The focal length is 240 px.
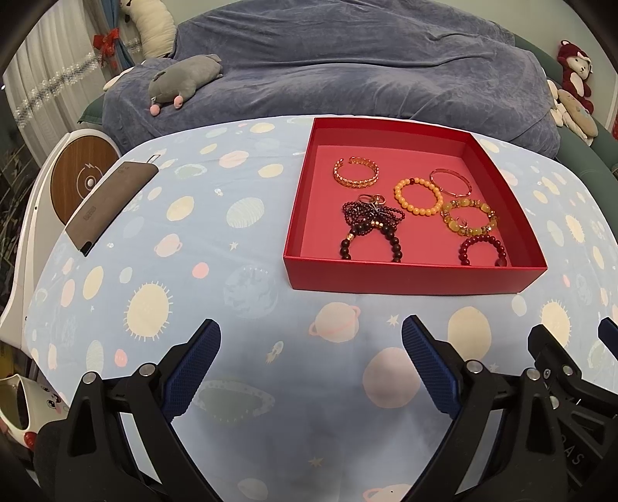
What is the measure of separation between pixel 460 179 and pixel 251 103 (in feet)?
2.554

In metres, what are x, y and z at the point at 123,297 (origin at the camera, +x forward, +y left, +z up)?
(0.214, 0.220, -0.055)

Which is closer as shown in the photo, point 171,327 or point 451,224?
point 171,327

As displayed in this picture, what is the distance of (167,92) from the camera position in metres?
0.721

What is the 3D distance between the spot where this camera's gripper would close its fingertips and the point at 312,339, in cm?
6.3

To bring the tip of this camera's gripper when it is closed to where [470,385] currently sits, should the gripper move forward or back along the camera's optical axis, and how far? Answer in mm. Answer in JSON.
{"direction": "back", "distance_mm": 76}

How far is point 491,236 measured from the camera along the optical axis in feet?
0.691

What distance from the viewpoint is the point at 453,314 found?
0.179 metres

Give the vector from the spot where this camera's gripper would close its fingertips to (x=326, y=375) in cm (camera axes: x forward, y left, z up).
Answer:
(3.3, -1.3, -6.0)

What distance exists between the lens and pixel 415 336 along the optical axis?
0.092 metres

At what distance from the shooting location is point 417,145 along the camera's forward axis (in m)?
0.308

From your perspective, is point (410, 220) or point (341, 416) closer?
point (341, 416)

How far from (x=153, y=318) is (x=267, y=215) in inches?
6.68

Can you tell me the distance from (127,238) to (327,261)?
0.975 ft

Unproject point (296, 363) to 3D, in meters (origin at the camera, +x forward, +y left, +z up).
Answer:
(0.171, 0.010, -0.088)

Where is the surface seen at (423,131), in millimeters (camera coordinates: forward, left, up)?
(290, -167, 176)

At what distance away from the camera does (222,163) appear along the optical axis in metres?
0.339

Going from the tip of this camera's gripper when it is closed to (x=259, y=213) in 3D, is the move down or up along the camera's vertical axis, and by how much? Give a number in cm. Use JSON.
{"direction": "up", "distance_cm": 7.8}

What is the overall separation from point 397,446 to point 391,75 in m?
1.079

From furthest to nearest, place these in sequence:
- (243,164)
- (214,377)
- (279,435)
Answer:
1. (243,164)
2. (214,377)
3. (279,435)

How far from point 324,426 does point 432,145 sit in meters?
0.378

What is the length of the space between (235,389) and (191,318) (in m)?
0.079

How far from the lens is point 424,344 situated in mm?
82

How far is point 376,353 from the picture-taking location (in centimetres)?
16.8

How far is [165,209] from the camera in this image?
0.961 ft

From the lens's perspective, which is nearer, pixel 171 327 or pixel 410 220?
pixel 171 327

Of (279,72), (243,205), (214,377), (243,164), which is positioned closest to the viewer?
(214,377)
